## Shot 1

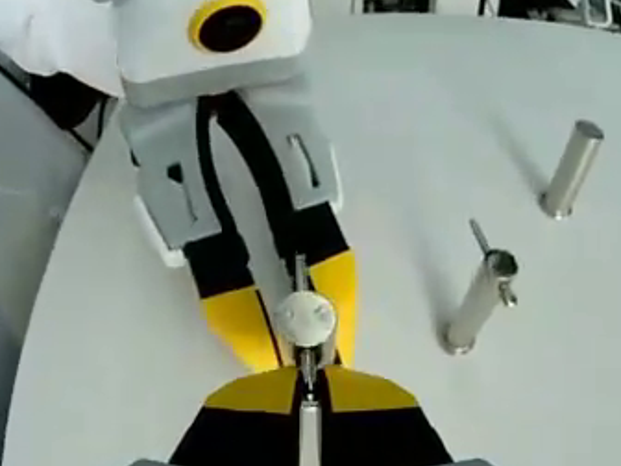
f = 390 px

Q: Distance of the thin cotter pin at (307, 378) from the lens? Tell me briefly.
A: Maybe 11.1 cm.
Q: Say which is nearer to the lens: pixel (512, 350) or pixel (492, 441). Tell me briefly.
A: Pixel (492, 441), it seems.
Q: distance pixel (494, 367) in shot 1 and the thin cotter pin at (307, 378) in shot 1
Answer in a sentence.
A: It comes to 10.2 cm.
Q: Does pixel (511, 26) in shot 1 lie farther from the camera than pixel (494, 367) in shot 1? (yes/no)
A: Yes
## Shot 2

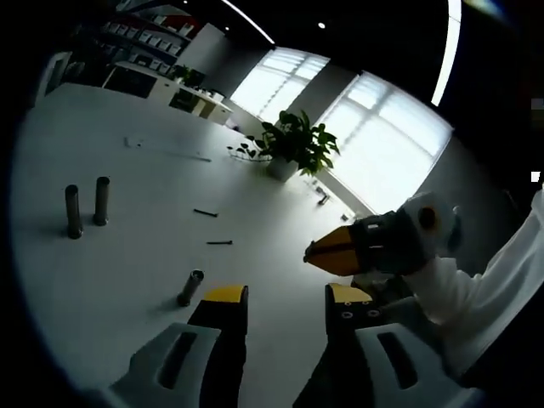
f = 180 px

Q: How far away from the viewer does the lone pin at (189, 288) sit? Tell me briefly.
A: Approximately 15.3 cm.
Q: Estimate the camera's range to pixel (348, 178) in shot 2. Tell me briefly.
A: Maybe 239.0 cm.
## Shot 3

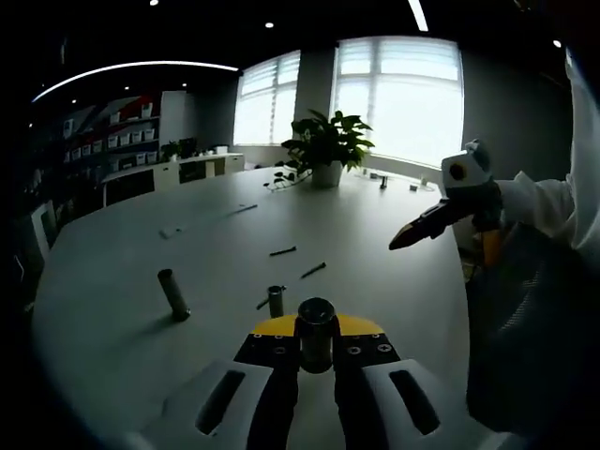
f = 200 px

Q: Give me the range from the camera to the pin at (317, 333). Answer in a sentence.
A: I'd say 9.7 cm.
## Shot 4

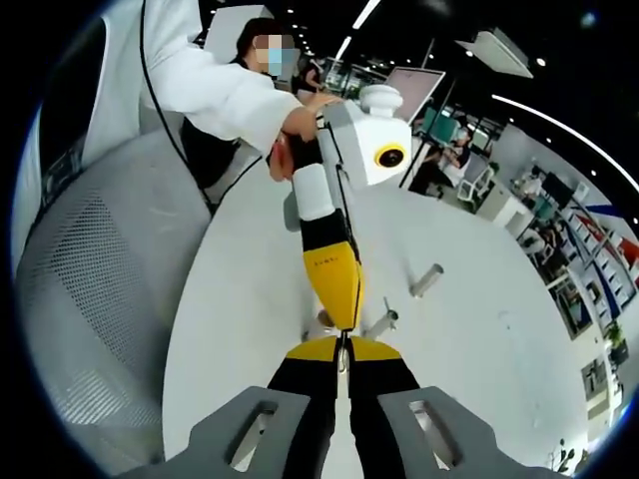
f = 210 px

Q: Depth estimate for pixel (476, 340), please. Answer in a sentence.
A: I'd estimate 27.3 cm.
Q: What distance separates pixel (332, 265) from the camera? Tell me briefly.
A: About 11.0 cm.
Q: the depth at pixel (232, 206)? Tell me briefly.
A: Around 33.2 cm.
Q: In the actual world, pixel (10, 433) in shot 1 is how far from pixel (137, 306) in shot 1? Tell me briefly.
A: 10.5 cm or so.
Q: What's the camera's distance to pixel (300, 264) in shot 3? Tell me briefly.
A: Estimated at 32.3 cm.
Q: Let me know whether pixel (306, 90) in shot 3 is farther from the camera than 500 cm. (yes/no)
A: No
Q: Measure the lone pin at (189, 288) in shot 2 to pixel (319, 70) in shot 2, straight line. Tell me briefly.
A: Roughly 363.6 cm.
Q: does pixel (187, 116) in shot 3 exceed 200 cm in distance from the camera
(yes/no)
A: Yes
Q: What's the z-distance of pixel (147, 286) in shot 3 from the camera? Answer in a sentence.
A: I'd say 21.7 cm.
